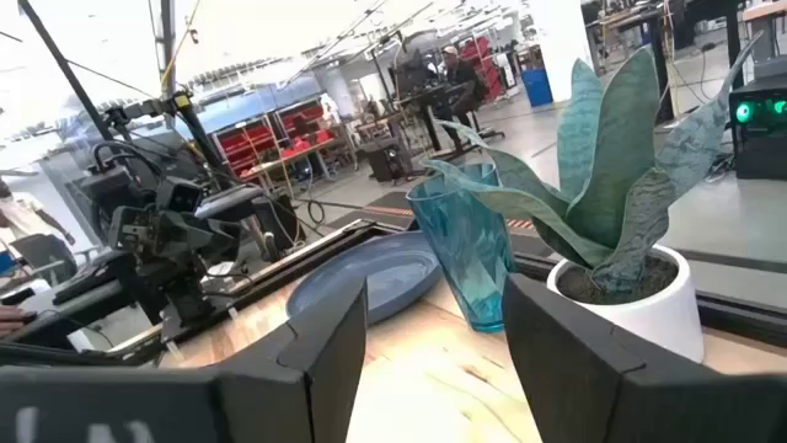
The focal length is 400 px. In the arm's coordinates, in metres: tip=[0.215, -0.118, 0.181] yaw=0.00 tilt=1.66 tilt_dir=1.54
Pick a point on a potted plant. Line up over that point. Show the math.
Potted plant: at (599, 219)
Going straight down, the gripper lands: below the image
Error right in the image ~ 0.103 m
Error up in the image ~ 0.142 m
Image right, in the arm's axes = (cos(yaw), sin(yaw)) = (cos(0.00), sin(0.00)) = (1.000, 0.000)
Image up, in the arm's axes = (-sin(yaw), cos(yaw)) = (0.000, 1.000)
Move = error right * image right + error up * image up = 0.103 * (1.000, 0.000) + 0.142 * (0.000, 1.000) = (0.103, 0.142) m
Target = tip + move = (0.215, -0.118) + (0.103, 0.142) = (0.318, 0.024) m
Length of the move = sqrt(0.103**2 + 0.142**2) = 0.175 m
Lined up already (within 0.02 m)? 0.175 >= 0.02, so no
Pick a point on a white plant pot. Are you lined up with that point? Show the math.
White plant pot: at (659, 318)
Going straight down, the gripper lands: below the image
Error right in the image ~ 0.125 m
Error up in the image ~ 0.141 m
Image right, in the arm's axes = (cos(yaw), sin(yaw)) = (cos(0.00), sin(0.00)) = (1.000, 0.000)
Image up, in the arm's axes = (-sin(yaw), cos(yaw)) = (0.000, 1.000)
Move = error right * image right + error up * image up = 0.125 * (1.000, 0.000) + 0.141 * (0.000, 1.000) = (0.125, 0.141) m
Target = tip + move = (0.215, -0.118) + (0.125, 0.141) = (0.340, 0.023) m
Length of the move = sqrt(0.125**2 + 0.141**2) = 0.188 m
Lined up (within 0.02 m)? 0.188 >= 0.02, so no
